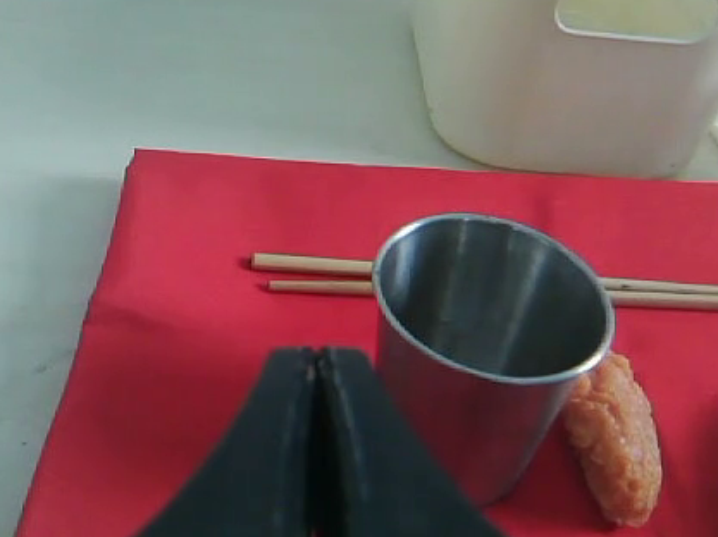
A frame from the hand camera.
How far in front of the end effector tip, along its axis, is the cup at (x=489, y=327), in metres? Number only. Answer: 0.179
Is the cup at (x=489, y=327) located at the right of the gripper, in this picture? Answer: yep
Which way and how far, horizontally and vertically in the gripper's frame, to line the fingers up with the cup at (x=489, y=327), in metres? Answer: right 0.064; down 0.091
